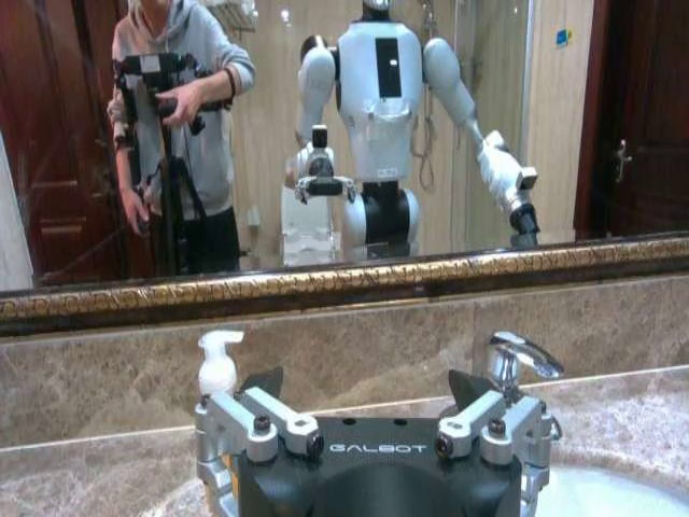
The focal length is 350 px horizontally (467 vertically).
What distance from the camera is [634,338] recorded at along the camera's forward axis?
1.793ft

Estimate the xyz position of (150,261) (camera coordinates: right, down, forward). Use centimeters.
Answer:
(-95.6, -0.1, 166.7)

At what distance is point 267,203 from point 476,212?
1622 millimetres

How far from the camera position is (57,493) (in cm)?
43.0

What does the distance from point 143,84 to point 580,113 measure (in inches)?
76.71

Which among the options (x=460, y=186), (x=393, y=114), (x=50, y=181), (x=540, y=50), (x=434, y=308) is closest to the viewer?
(x=434, y=308)

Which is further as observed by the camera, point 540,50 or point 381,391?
point 540,50

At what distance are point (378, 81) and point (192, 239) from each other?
36.10 inches

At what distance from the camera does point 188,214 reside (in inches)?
56.23

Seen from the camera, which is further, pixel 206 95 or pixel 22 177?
pixel 22 177

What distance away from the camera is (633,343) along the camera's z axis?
1.796 ft

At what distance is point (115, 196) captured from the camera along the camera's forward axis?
5.041 feet

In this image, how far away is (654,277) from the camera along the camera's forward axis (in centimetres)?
53.1

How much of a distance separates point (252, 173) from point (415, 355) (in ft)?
8.072

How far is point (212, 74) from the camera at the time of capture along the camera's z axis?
1323mm

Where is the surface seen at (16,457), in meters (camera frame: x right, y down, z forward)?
(-0.465, 0.206, 0.488)

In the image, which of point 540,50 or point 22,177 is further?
point 540,50

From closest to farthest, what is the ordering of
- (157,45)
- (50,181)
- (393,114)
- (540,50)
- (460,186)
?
(393,114)
(157,45)
(50,181)
(540,50)
(460,186)

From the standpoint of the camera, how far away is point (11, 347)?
1.566 ft

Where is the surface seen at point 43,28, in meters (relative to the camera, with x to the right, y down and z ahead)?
(-1.293, -0.738, 1.475)

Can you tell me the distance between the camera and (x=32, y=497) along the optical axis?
43.0 cm

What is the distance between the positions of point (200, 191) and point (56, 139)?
73.4cm

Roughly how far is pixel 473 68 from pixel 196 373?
2706 millimetres
